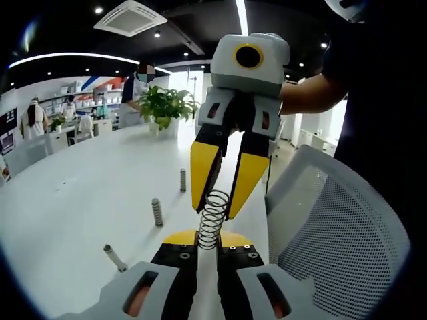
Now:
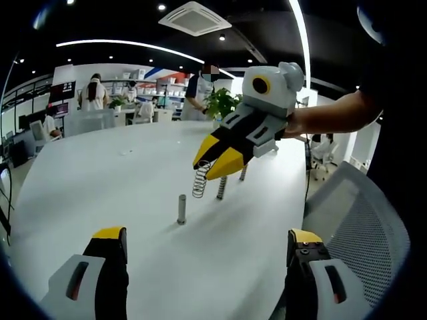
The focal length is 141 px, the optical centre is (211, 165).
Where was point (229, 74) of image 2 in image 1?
[165, 70]
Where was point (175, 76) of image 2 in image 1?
[112, 82]
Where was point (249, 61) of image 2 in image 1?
[186, 54]
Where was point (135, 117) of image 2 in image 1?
[76, 135]
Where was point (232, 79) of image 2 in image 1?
[169, 75]
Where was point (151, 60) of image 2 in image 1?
[87, 69]
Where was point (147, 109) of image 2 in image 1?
[86, 122]
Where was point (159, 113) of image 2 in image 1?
[99, 125]
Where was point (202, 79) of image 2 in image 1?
[137, 81]
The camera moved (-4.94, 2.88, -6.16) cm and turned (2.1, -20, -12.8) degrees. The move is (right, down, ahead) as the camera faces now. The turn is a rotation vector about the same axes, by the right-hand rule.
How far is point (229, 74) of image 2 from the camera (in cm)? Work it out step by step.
Match in image 1: (165, 70)
Lens distortion: too large to triangulate
Depth ≈ 529.5 cm
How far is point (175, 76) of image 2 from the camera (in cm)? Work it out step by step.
Match in image 1: (112, 82)
Lens distortion: too large to triangulate
Depth ≈ 456.5 cm
